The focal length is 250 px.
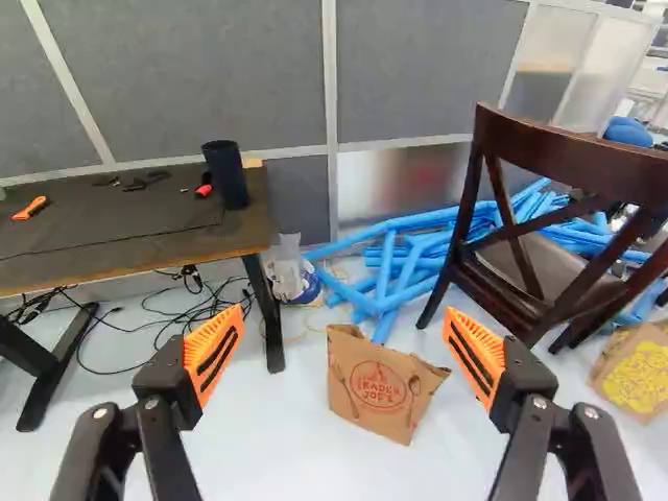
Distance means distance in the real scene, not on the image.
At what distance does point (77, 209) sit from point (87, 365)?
705mm

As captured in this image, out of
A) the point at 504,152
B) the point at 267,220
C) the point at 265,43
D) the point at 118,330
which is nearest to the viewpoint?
the point at 504,152

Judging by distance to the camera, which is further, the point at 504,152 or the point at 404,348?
the point at 404,348

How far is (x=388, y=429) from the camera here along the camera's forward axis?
32.22 inches

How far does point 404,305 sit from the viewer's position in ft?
4.143

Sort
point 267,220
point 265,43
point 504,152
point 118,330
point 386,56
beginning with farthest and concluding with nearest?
point 118,330
point 386,56
point 265,43
point 267,220
point 504,152

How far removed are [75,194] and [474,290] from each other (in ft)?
4.282

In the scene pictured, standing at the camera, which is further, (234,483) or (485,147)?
(234,483)

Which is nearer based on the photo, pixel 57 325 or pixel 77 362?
pixel 77 362

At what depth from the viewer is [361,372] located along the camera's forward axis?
2.589 feet

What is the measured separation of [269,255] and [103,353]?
0.804 m

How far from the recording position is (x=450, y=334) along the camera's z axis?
6.75 inches

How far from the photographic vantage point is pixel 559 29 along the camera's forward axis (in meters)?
1.011

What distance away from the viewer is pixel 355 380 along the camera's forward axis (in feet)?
2.639

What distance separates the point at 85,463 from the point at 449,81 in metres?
1.363

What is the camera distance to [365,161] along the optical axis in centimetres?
117.5

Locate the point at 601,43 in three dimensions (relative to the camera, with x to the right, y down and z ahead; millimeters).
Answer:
(1193, -1003, 1092)

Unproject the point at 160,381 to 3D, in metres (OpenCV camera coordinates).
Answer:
(-0.082, 0.054, 0.111)

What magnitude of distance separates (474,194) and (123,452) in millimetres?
802

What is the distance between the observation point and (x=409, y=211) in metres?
1.451

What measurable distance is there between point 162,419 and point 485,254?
876mm

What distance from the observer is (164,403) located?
10.5 centimetres

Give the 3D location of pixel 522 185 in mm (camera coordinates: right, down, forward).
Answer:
(1099, -462, 1533)
